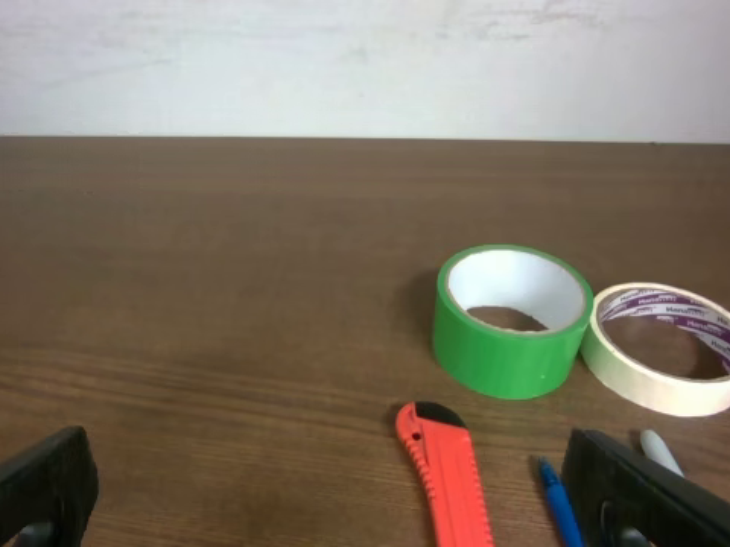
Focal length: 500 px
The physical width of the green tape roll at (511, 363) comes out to eight centimetres.
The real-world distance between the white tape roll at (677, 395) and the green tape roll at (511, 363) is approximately nine centimetres.
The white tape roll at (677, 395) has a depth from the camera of twenty-seven centimetres.
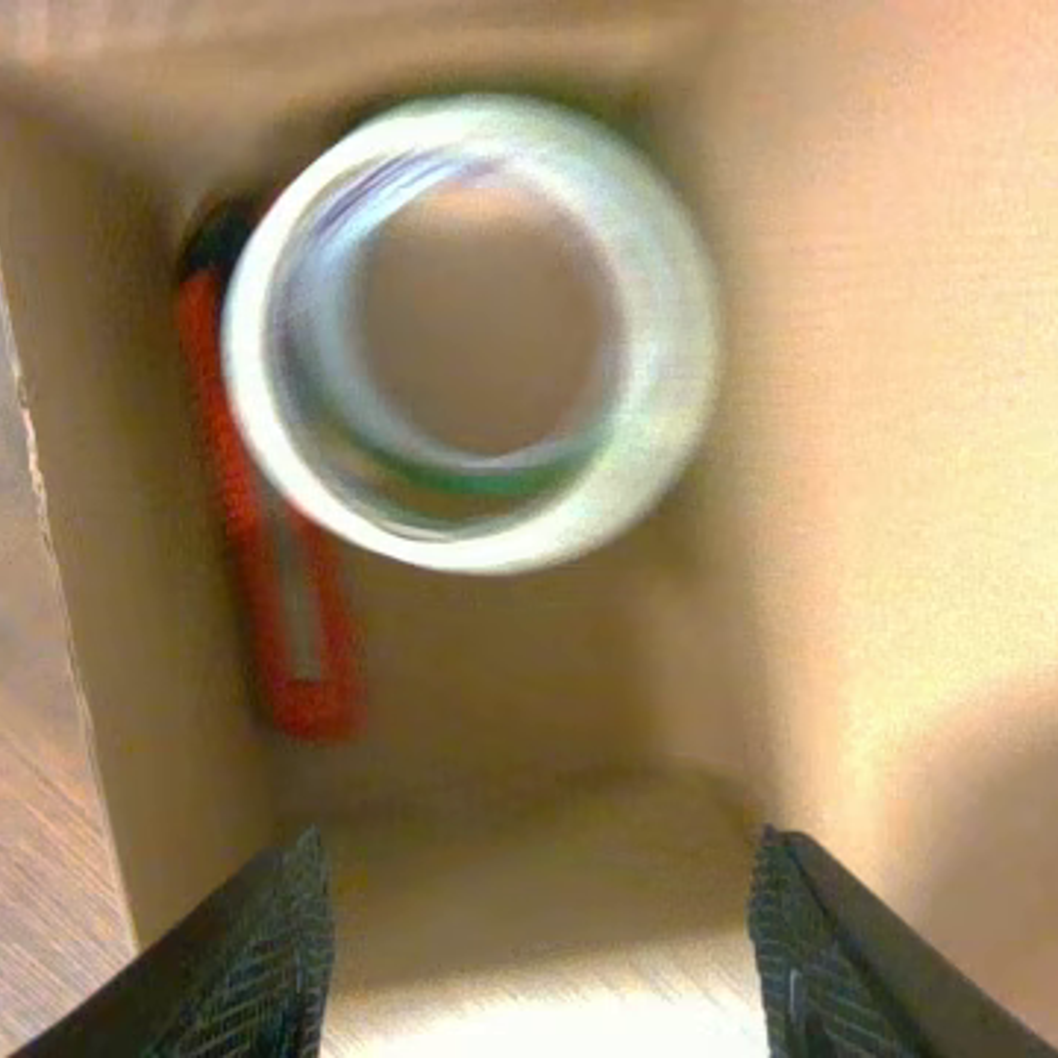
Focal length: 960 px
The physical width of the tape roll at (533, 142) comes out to ten centimetres.
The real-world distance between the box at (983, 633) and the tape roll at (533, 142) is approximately fourteen centimetres.
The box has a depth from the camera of twenty centimetres.
